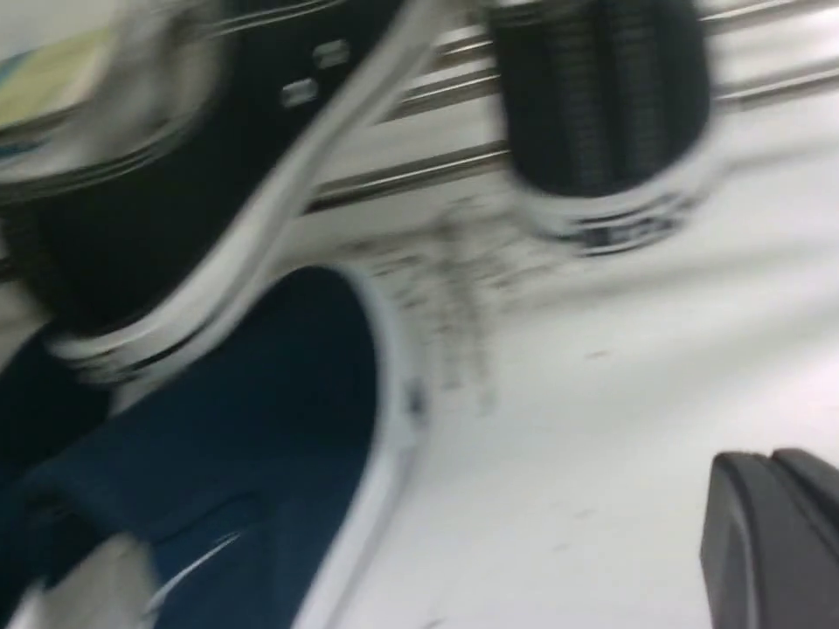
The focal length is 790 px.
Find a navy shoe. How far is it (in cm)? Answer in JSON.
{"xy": [218, 501], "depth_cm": 25.1}
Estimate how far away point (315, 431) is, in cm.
28.1
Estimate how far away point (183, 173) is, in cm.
25.7
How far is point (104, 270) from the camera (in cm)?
25.0
